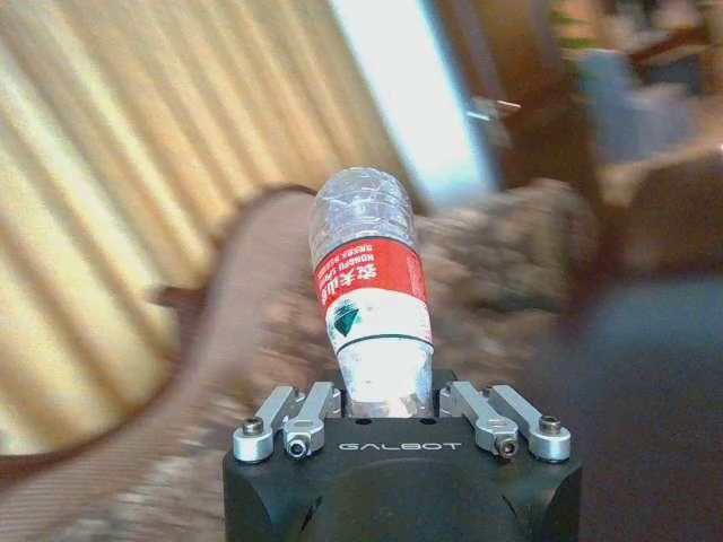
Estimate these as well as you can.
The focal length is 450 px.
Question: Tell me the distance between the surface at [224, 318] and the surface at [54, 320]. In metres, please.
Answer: about 0.441 m

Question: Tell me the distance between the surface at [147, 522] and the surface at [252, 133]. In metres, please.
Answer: about 1.336 m

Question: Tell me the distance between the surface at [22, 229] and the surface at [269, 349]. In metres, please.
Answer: about 0.736 m

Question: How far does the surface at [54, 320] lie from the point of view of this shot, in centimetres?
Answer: about 118.8 cm

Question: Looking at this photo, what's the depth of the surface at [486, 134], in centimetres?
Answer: about 194.9 cm

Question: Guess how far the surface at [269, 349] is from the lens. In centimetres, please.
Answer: about 121.8 cm

